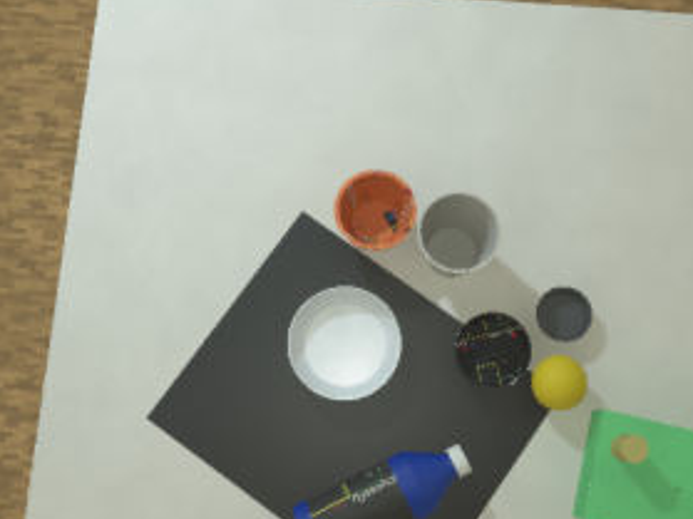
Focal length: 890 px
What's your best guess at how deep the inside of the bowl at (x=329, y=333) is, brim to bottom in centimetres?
About 2.6 centimetres

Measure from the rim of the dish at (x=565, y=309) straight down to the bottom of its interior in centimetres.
About 1.7 centimetres

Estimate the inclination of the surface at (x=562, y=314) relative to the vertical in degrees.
About 90 degrees

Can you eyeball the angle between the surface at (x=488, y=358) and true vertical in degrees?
About 90 degrees

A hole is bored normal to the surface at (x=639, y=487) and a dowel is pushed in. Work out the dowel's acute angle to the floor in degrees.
About 90 degrees

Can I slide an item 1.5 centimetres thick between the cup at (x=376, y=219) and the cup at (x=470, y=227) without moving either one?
No

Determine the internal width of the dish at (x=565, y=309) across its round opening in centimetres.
About 5.6 centimetres

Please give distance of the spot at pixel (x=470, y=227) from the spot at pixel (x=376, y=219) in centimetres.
About 10.3 centimetres

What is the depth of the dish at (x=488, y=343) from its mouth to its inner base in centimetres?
About 3.1 centimetres

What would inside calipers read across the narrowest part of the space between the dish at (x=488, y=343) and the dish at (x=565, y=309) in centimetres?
About 1.7 centimetres

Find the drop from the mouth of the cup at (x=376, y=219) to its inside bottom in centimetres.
About 5.5 centimetres

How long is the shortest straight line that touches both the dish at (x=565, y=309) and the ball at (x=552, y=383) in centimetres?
About 1.5 centimetres

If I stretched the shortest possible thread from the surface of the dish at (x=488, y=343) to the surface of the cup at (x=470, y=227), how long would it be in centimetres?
About 4.4 centimetres

